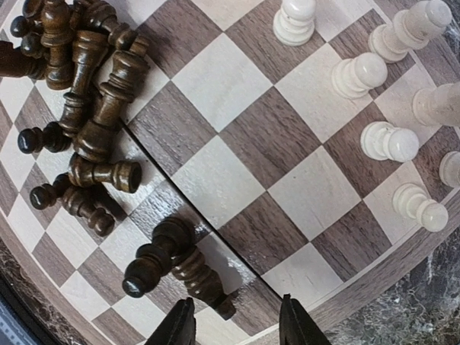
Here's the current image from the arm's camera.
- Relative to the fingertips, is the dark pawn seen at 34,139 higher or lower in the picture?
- higher
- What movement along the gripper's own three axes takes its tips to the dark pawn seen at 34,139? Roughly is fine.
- 3 inches left / 3 inches up / 1 inch forward
